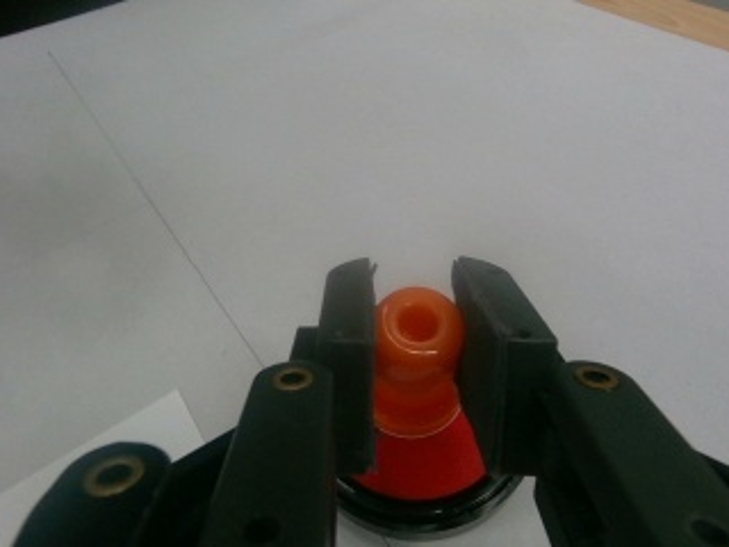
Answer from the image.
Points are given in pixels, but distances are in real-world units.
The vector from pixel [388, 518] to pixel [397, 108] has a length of 7.9 in.
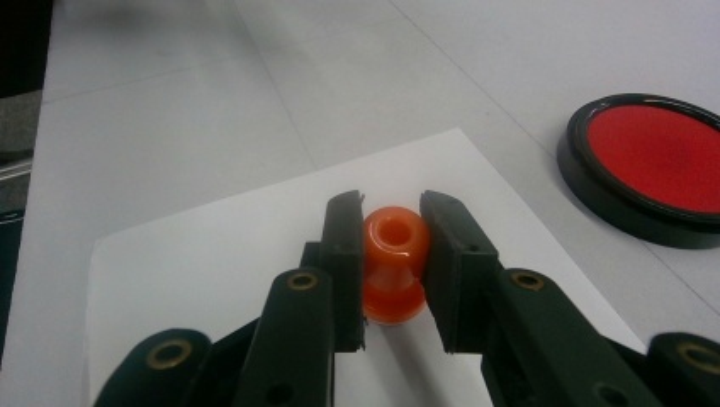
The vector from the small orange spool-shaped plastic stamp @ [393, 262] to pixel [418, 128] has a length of 3.9 in.
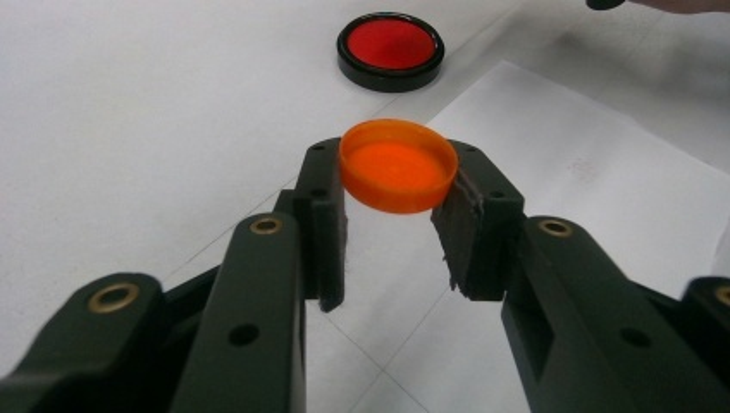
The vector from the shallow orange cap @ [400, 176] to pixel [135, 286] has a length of 2.7 in.
